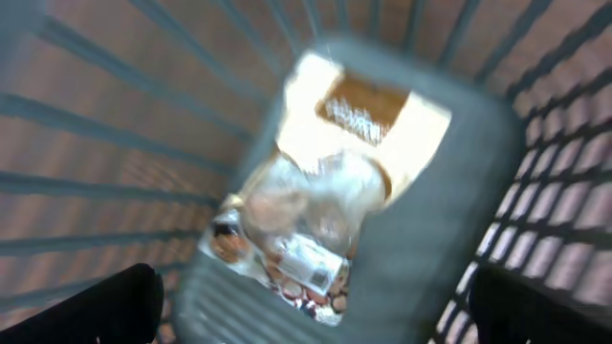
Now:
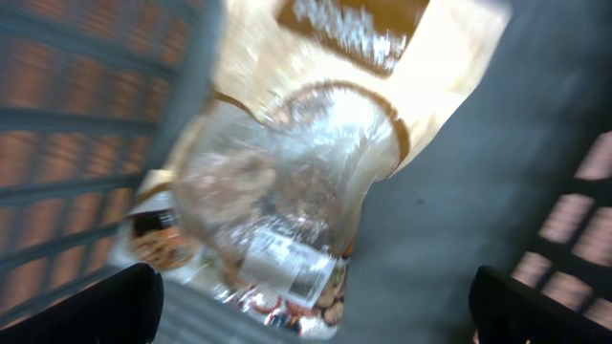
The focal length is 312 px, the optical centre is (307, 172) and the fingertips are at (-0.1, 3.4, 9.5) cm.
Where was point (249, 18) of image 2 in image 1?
[299, 110]
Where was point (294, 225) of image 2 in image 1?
[317, 235]
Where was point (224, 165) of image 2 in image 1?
[276, 195]
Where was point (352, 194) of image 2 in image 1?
[355, 217]
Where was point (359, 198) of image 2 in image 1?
[359, 223]
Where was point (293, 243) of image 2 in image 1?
[315, 246]
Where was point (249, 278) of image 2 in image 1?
[283, 271]
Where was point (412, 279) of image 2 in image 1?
[394, 284]
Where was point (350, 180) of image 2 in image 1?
[354, 209]
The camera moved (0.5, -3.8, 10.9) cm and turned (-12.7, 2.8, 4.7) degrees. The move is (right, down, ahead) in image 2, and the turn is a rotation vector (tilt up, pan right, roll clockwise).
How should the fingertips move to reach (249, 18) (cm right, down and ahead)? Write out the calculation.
Match in image 1: (299, 110)
Lens distortion: small, but the parallax is too slight for a reliable depth
Depth ≈ 17.9 cm
Right of the camera = (x − centre x) × depth ÷ focal length = (249 − 307) × 17.9 ÷ 312 = -3.3 cm
Down from the camera = (y − centre y) × depth ÷ focal length = (18 − 172) × 17.9 ÷ 312 = -8.8 cm
Offset = (right, down, depth) − fingertips = (-3.3, -8.8, 17.9) − (-0.1, 3.4, 9.5) = (-3.2, -12.2, 8.4) cm
Between the fingers? no
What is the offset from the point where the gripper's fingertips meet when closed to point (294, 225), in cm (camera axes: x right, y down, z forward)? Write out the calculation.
Match in image 1: (317, 235)
Lens distortion: small
With the camera's turn undone = (317, 235) rotated by (12.7, -2.8, -4.7) degrees = (304, 165)
Parallax in y = 165 − 225 = -60 px
Pixels from centre = 165 − 172 = -7 px
Depth = (focal length × move down − pixels from centre × move ahead) ÷ parallax = (312 × (-3.8) − (-7) × 10.9) ÷ (-60) = (-1185.6 − (-76.3)) ÷ (-60) = -1109.3 ÷ (-60) = 18.5 cm
Right of the camera = (x − centre x) × depth ÷ focal length = (294 − 307) × 18.5 ÷ 312 = -0.8 cm
Down from the camera = (y − centre y) × depth ÷ focal length = (225 − 172) × 18.5 ÷ 312 = 3.1 cm
Offset = (right, down, depth) − fingertips = (-0.8, 3.1, 18.5) − (-0.1, 3.4, 9.5) = (-0.7, -0.3, 9.0) cm
Between the fingers? no
